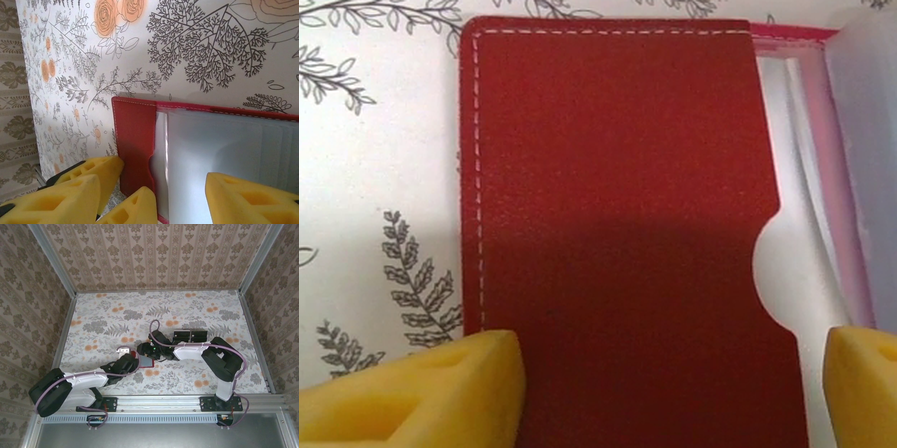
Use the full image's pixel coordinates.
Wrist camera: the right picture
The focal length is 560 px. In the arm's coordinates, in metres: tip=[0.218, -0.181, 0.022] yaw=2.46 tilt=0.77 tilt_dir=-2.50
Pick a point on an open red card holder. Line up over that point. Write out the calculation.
Open red card holder: at (615, 205)
Spot straight below the gripper: (666, 352)
Offset right in the image ≈ -0.009 m
Offset up in the image ≈ 0.026 m
Image right, in the arm's axes = (cos(yaw), sin(yaw)) = (cos(2.46), sin(2.46)) = (-0.777, 0.630)
Image up, in the arm's axes = (-sin(yaw), cos(yaw)) = (-0.630, -0.777)
Move = offset right × image right + offset up × image up = -0.009 × (-0.777, 0.630) + 0.026 × (-0.630, -0.777) = (-0.009, -0.026) m
New position = tip + move = (0.218, -0.181) + (-0.009, -0.026) = (0.209, -0.207) m
Length of the move = √((-0.009)² + (-0.026)²) = 0.028 m
Lined up already (within 0.02 m)? 0.028 ≥ 0.02, so no
